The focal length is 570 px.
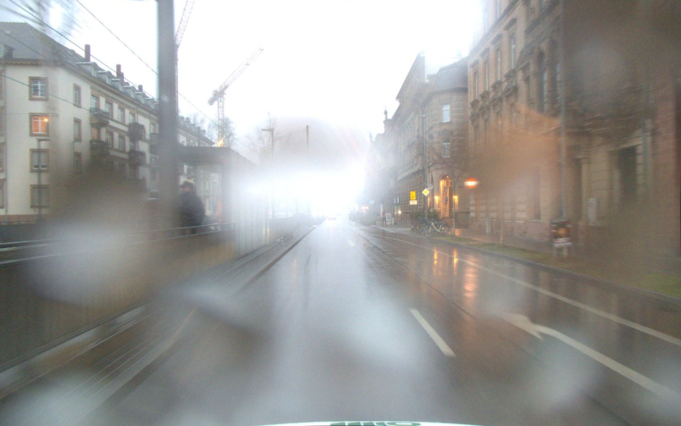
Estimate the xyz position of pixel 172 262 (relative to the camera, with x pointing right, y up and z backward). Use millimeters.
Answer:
(-2505, -725, -8279)

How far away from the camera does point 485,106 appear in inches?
1527

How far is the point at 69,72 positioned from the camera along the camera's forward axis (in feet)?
20.8

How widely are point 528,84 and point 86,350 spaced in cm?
2867

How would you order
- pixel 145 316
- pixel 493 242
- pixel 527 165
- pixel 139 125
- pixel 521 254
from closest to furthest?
pixel 145 316
pixel 521 254
pixel 493 242
pixel 527 165
pixel 139 125

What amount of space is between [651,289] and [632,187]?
9.87m

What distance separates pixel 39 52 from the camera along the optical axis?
633 centimetres

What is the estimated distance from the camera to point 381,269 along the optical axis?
46.0 metres

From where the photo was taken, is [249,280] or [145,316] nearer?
[145,316]

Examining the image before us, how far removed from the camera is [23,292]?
4194 mm

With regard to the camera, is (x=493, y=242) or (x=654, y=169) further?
(x=493, y=242)

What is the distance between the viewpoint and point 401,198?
152 ft

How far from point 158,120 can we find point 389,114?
117 ft

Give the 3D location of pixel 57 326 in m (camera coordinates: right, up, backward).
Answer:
(-2.37, -0.92, -4.70)

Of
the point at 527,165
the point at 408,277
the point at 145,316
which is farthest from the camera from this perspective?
the point at 408,277

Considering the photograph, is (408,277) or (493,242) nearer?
(493,242)

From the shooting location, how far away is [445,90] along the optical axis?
2302 inches

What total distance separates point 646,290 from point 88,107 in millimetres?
58289

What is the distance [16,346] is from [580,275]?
13513mm

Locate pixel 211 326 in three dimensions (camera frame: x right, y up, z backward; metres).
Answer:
(-1.80, -1.48, -7.62)

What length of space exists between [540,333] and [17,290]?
6.05 meters

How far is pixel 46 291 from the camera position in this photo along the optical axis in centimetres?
458

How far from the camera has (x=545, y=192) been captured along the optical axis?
1103 inches
